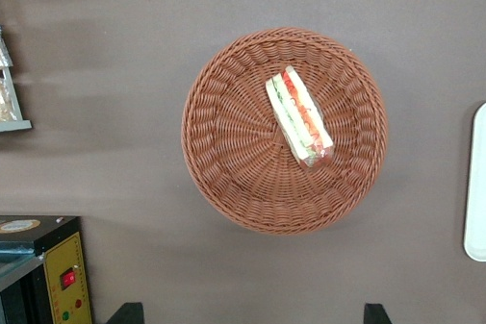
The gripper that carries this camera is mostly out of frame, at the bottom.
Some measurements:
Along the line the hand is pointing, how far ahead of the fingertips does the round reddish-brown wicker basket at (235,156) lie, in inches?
17.0 inches.
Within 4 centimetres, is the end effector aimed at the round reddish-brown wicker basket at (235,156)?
No.
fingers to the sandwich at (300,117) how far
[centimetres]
34.9 centimetres.
